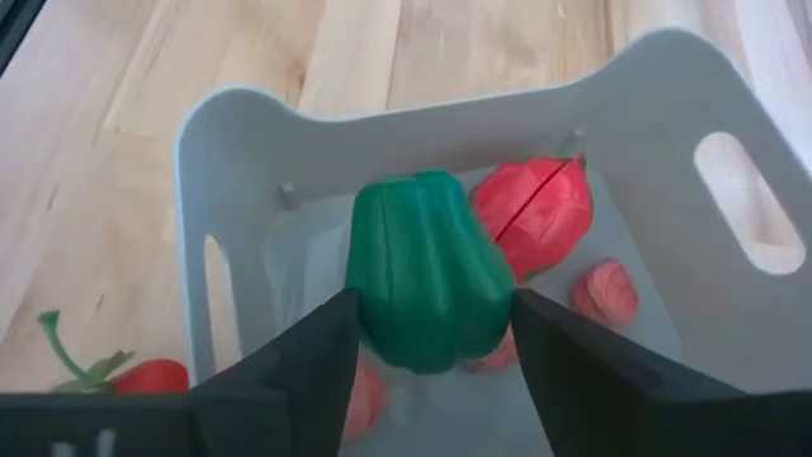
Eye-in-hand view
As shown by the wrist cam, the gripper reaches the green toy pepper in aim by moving up.
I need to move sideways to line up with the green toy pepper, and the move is 0.2 inches to the left.
